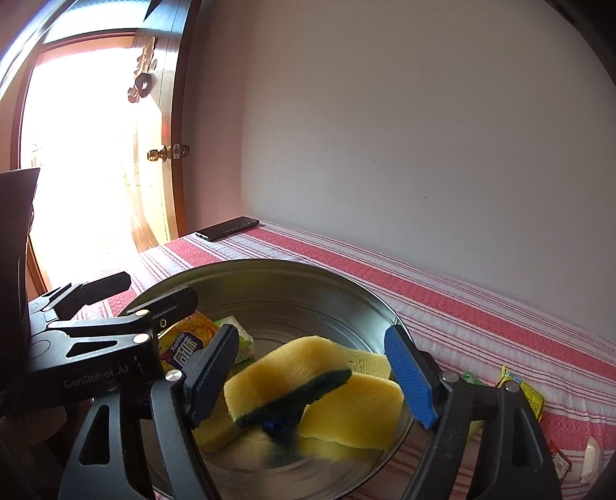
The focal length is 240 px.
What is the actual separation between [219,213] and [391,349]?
793mm

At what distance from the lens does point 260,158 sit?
1.935 feet

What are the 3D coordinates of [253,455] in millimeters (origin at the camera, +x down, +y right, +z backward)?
(145, -43, -132)

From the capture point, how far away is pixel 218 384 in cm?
8.3

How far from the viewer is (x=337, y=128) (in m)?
0.442

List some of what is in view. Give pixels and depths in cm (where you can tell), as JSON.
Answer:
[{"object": "green-backed sponge", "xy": [287, 379]}, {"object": "blue scrap", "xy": [275, 425], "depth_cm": 14.4}]

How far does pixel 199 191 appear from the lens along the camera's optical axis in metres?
0.810

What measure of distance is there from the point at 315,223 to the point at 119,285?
1.512ft

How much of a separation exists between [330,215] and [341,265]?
159 millimetres

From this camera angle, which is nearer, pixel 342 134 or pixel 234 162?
pixel 342 134

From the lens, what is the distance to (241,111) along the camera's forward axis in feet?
1.853

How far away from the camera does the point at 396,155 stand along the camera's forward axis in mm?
397

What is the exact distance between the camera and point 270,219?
64.8 centimetres

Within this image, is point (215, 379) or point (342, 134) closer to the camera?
point (215, 379)

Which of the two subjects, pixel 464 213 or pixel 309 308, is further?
pixel 464 213

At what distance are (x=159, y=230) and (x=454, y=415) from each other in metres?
1.056

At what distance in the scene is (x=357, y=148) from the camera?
435mm

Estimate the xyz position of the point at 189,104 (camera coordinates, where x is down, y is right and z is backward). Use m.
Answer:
(-0.634, -0.478, -0.684)
